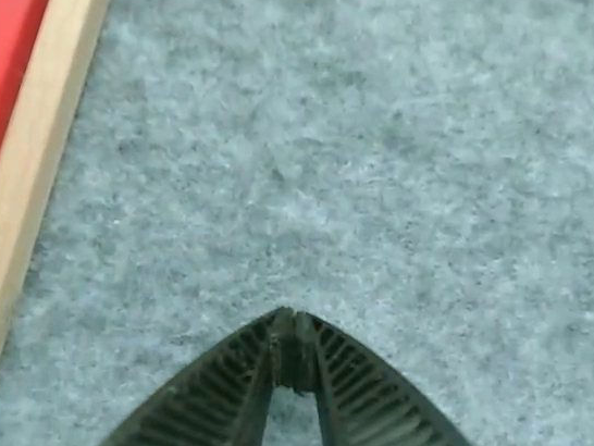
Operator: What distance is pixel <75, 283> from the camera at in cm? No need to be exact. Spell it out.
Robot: Thirteen centimetres
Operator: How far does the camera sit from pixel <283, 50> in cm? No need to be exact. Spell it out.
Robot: Thirteen centimetres
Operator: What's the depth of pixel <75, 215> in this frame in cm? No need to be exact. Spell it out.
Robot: Thirteen centimetres
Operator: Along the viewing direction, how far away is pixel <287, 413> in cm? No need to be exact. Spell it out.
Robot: Thirteen centimetres
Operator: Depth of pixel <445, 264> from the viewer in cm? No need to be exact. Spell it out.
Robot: Thirteen centimetres
